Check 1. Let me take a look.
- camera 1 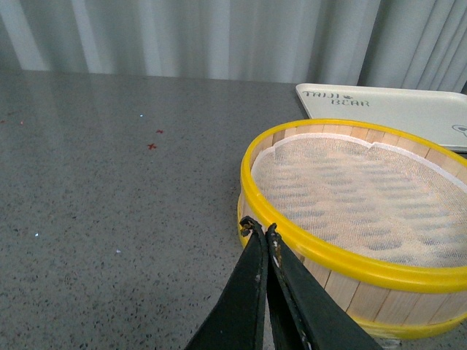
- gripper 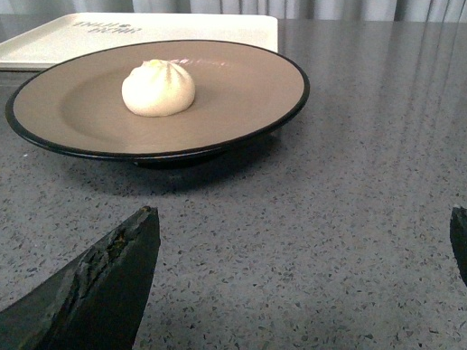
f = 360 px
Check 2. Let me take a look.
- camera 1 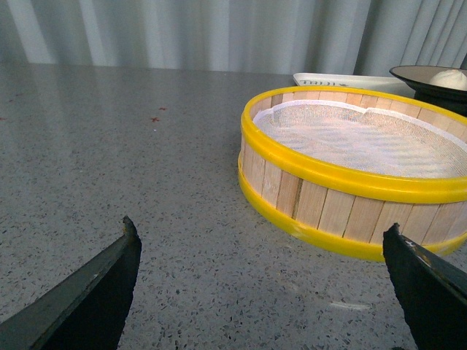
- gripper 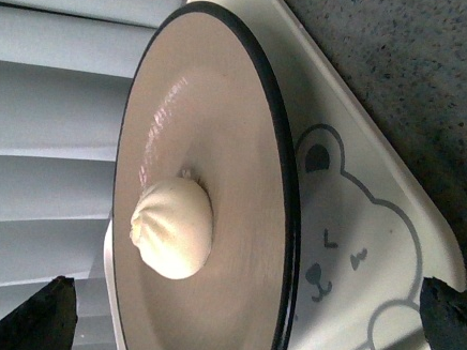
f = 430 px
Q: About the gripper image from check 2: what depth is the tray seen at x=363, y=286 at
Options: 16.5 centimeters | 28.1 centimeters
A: 16.5 centimeters
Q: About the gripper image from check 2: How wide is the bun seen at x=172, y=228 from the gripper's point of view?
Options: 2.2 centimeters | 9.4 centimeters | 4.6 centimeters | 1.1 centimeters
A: 4.6 centimeters
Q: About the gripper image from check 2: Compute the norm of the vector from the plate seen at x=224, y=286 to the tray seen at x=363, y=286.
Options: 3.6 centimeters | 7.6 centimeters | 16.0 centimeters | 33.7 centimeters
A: 7.6 centimeters
